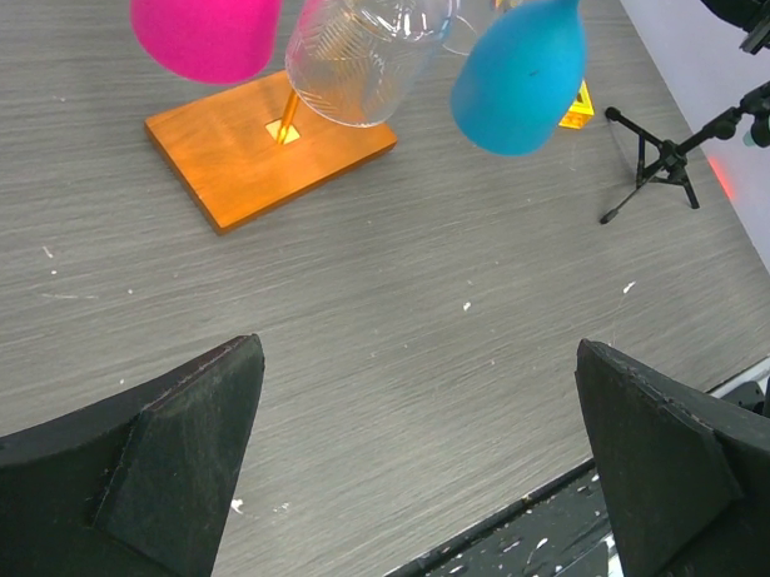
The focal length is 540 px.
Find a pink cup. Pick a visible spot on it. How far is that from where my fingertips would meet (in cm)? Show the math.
Where the fingertips would meet: pixel (415, 344), depth ≈ 14.9 cm
Pink cup: pixel (203, 16), depth ≈ 28.5 cm
Ahead = object depth - fingertip depth = 28.5 - 14.9 = 13.6 cm
Right of the fingertips ≈ -11.5 cm
Down from the fingertips ≈ -15.7 cm
Straight-line distance = √(ahead² + right² + down²) = √(13.6² + (-11.5)² + (-15.7)²) = 23.7 cm
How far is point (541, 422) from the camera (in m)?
0.55
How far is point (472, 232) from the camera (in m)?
0.60
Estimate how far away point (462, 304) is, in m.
0.56
